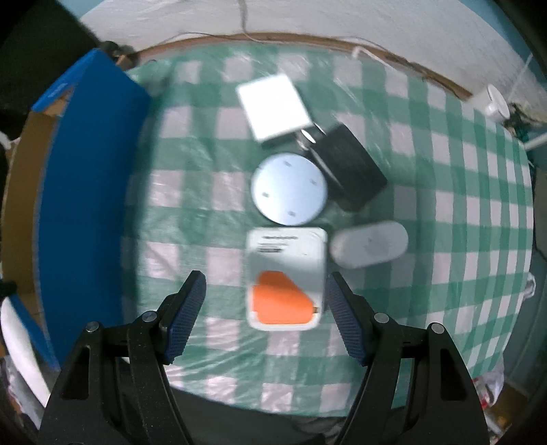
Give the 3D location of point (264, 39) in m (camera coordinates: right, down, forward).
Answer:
(-0.008, -0.689, 0.589)

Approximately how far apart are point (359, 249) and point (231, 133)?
0.515 ft

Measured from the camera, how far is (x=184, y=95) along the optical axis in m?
0.19

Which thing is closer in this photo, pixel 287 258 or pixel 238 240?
pixel 287 258

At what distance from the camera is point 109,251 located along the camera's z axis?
18.1 centimetres

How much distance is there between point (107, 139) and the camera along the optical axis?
0.16 m

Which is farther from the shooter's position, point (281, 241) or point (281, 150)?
point (281, 150)

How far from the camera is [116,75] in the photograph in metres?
0.14

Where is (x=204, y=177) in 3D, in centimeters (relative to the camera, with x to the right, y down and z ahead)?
(-5.8, -4.0, 18.9)

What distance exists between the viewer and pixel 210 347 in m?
0.18

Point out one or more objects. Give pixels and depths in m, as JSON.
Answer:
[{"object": "white square box", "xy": [275, 107], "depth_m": 0.163}, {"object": "round silver disc", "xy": [289, 188], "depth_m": 0.162}, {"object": "black block", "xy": [348, 166], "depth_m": 0.148}]

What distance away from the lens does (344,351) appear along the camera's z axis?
0.17 metres

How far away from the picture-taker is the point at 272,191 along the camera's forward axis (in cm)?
16.2

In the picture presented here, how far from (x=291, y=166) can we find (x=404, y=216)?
124 mm

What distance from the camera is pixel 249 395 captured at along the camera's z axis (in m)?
0.16

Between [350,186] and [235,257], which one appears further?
[235,257]

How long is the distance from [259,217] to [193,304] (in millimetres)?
109

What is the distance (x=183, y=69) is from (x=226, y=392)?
0.37 metres
